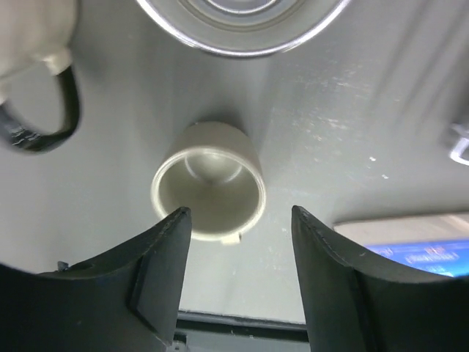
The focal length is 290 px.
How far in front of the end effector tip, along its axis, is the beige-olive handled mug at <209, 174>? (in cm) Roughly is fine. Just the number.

6

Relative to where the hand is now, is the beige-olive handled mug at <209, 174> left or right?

left

